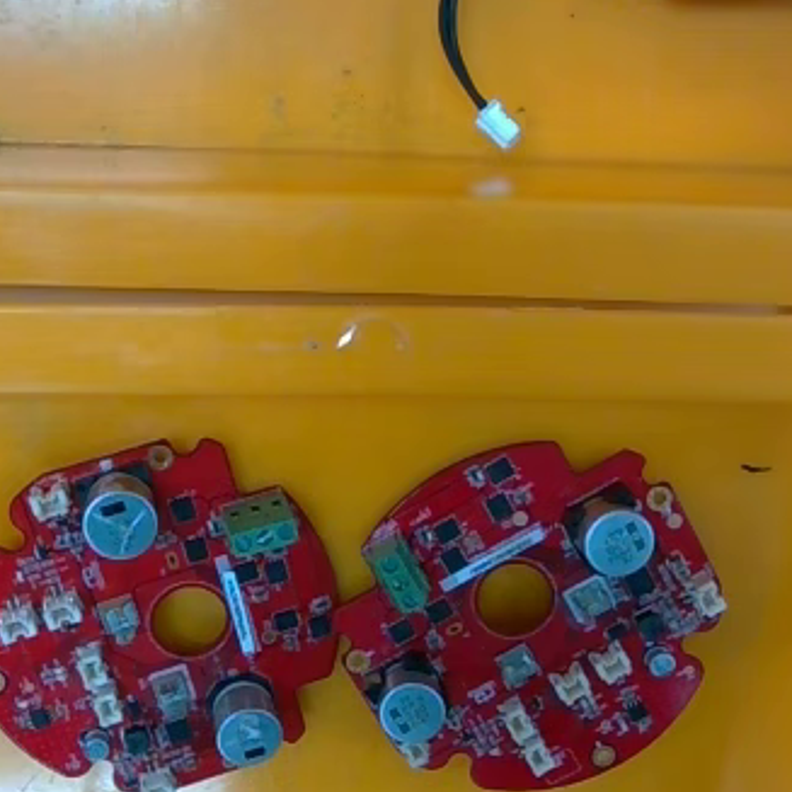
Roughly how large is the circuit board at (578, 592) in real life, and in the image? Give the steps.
Actual size ≈ 8.9 cm
Opposite edges: (367, 699), (694, 535)
Size in pixels = √((694 - 367)² + (699 - 535)²) = 366 px
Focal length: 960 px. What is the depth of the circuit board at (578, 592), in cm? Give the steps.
Distance from the camera = focal length × actual size / size in pixels = 960 × 8.9 / 366 = 23.3 cm
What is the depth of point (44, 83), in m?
0.196
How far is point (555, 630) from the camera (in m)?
0.239
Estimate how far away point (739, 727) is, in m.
0.265
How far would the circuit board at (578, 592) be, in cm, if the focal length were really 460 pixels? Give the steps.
Distance from the camera = focal length × actual size / size in pixels = 460 × 8.9 / 366 = 11.2 cm
